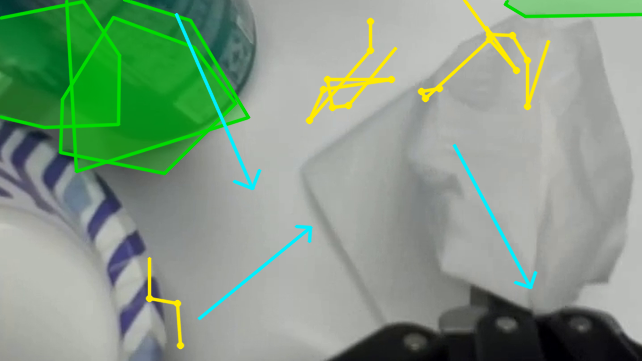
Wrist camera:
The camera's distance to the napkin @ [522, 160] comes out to 5 inches.
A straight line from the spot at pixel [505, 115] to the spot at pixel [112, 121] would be 5 inches long.
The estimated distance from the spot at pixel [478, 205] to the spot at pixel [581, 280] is 1 inch.
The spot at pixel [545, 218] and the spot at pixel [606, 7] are 4 inches apart.
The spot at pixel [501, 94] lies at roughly 6 inches from the camera.
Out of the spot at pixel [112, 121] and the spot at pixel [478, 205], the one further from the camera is the spot at pixel [112, 121].
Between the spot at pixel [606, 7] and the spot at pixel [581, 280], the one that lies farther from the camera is the spot at pixel [606, 7].
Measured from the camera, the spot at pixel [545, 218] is 5 inches away.
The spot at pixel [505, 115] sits 6 inches from the camera.
